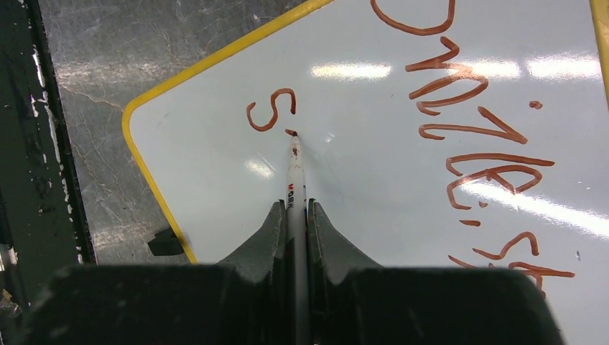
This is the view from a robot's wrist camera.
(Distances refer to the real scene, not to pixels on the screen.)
Operator: How long would a straight line from pixel column 264, row 202 to pixel column 523, row 38 be? A rough figure will do. Spell it out.
Robot: seventeen centimetres
Operator: What depth does the camera see pixel column 288, row 21 at? A rough figure will do. Spell it out.
Robot: seventeen centimetres
Operator: Need depth of pixel column 140, row 178 from the camera. A rough figure will do. Spell it out.
Robot: twenty-six centimetres
